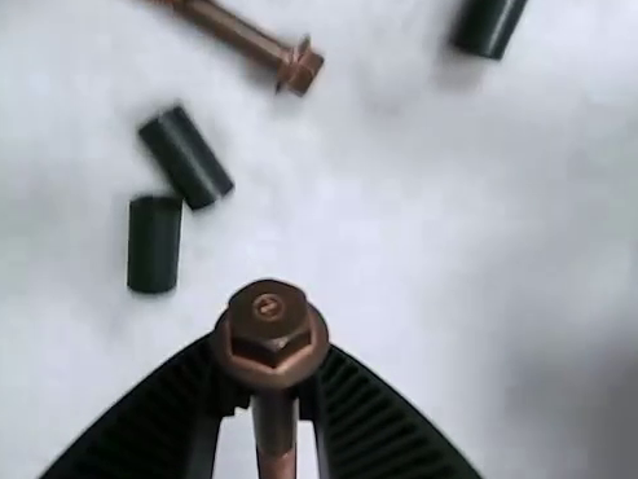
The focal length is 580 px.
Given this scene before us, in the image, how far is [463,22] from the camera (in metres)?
0.185

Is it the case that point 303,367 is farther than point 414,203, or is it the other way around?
point 414,203

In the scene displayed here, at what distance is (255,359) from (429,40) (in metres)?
0.127

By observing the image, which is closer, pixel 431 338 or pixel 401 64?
pixel 401 64

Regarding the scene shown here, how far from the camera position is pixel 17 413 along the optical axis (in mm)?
236

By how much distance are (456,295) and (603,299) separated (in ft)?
0.181

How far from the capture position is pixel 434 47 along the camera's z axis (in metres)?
0.191

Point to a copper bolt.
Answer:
[269, 329]

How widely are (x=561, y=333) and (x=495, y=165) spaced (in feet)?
0.241

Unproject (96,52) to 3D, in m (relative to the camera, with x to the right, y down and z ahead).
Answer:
(-0.072, -0.060, 0.189)

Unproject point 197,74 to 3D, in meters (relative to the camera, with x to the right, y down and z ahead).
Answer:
(-0.040, -0.054, 0.192)

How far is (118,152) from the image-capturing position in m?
0.201

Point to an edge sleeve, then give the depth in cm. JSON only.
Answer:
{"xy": [502, 1], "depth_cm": 17.5}

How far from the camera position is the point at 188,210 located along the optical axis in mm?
208

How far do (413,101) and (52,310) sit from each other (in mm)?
154

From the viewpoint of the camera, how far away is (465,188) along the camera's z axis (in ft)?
0.683

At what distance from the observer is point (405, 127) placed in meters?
0.200

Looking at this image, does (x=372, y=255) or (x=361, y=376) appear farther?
(x=372, y=255)

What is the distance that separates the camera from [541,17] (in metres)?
0.189
